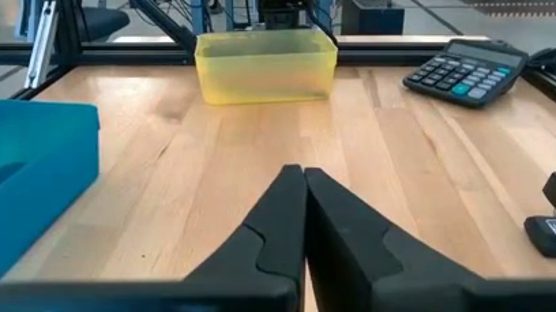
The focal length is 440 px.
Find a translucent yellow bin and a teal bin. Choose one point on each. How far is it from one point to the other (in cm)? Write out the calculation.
Translucent yellow bin: at (259, 66), depth ≈ 57.6 cm
Teal bin: at (22, 142), depth ≈ 44.1 cm
Gap in the image plane ≈ 25.4 cm
Depth gap = 57.6 − 44.1 = 13.5 cm
Straight-line distance = √(gap in the image plane² + depth gap²) = √(25.4² + 13.5²) = 28.8 cm
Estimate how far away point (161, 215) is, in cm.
37.2
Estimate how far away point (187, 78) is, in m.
0.687
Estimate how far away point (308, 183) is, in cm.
9.4
